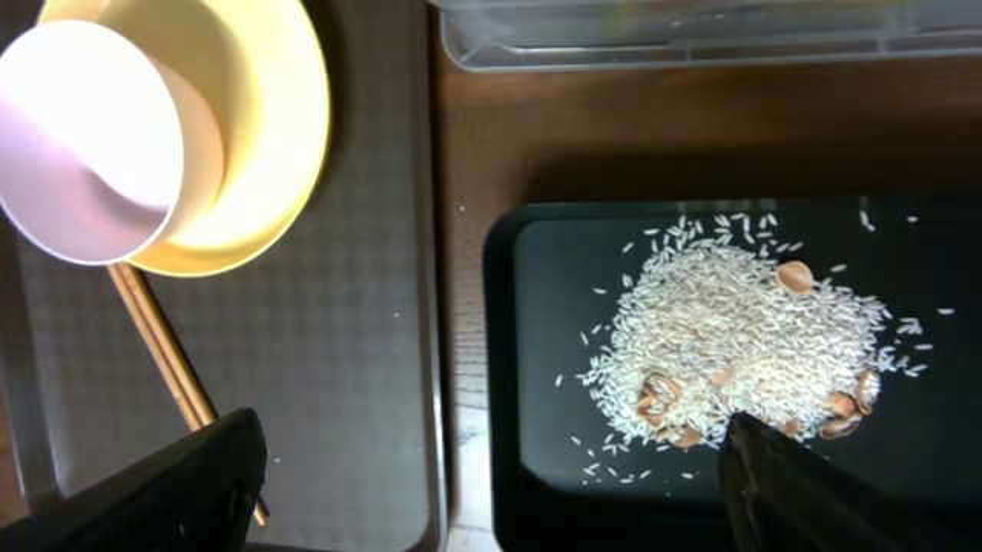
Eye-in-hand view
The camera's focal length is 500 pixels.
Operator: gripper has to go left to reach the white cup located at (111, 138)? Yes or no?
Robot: yes
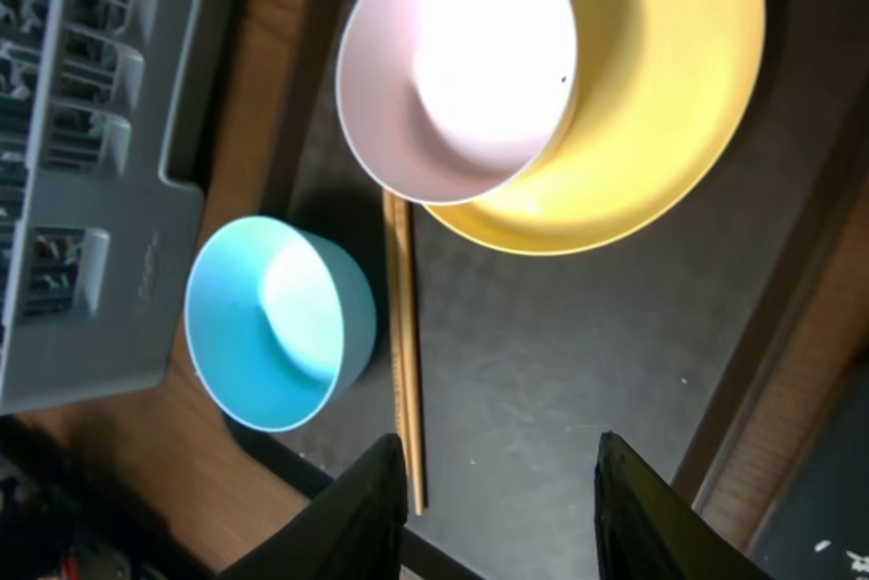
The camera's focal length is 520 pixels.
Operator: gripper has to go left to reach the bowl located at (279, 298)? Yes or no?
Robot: yes
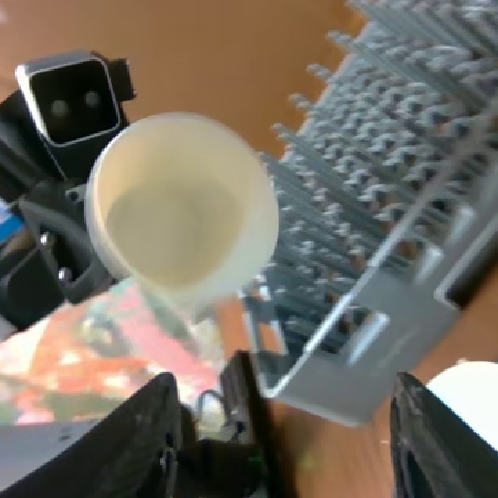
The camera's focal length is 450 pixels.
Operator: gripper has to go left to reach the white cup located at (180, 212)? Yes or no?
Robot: yes
